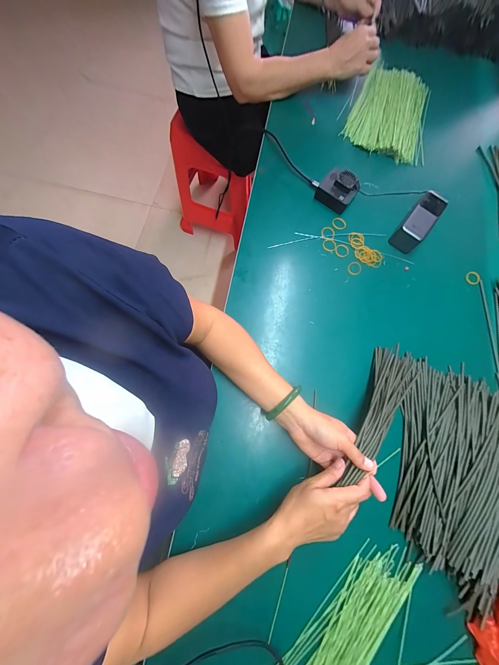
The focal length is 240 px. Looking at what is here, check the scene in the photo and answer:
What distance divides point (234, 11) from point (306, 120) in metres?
0.241

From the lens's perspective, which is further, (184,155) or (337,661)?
(184,155)

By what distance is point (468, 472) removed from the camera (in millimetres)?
387

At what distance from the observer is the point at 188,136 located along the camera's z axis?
0.855 meters

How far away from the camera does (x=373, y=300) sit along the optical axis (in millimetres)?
509

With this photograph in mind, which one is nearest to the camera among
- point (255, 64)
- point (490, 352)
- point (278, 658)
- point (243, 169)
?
point (278, 658)

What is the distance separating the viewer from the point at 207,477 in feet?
1.334

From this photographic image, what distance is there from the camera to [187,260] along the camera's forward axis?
134.4 cm

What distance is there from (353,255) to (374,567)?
1.911 ft

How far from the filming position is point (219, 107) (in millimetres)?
695

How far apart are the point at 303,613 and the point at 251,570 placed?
16.7 cm

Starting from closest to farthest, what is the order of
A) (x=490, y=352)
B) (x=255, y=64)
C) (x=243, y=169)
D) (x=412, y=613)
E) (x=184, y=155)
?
1. (x=412, y=613)
2. (x=490, y=352)
3. (x=255, y=64)
4. (x=243, y=169)
5. (x=184, y=155)

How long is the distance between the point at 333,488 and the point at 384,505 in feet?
0.538

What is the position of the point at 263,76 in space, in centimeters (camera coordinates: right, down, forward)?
(3.6, -58.6, 56.3)

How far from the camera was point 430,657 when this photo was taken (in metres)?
0.352

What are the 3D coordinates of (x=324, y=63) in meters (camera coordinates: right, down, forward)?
(0.175, -0.615, 0.559)

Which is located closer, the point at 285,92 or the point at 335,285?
the point at 335,285

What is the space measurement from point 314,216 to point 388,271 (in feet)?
0.687

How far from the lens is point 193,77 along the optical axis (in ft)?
2.109

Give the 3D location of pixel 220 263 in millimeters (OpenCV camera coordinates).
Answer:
(-152, -373, 1310)

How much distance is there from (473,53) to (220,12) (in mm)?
710

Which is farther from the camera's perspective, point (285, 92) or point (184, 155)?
point (184, 155)

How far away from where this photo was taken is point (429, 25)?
2.136ft
